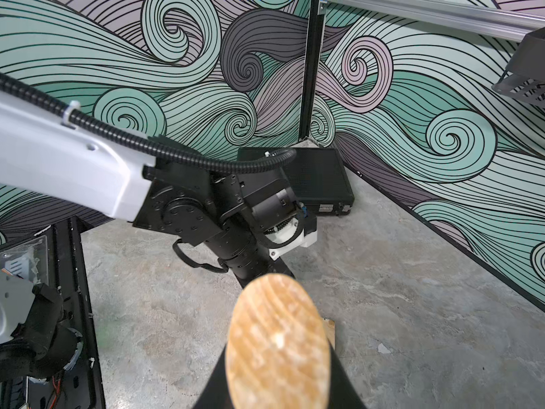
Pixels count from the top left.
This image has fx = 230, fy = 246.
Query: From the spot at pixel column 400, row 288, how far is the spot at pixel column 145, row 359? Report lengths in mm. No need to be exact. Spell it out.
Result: four hundred ninety-two millimetres
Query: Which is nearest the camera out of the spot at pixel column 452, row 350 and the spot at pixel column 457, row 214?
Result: the spot at pixel column 452, row 350
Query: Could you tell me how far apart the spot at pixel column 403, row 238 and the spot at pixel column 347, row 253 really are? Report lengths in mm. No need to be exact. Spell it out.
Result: one hundred sixty millimetres
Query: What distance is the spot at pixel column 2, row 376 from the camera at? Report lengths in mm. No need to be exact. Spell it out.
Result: two hundred eighty-six millimetres
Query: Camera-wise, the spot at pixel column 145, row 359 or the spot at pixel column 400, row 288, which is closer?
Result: the spot at pixel column 145, row 359
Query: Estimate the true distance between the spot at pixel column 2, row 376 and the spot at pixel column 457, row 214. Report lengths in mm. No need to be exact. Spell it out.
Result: eight hundred forty-four millimetres
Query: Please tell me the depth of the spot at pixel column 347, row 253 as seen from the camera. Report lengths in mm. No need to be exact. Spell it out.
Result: five hundred thirty millimetres
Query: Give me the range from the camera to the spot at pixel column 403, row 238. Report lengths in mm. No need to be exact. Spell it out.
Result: five hundred sixty-nine millimetres
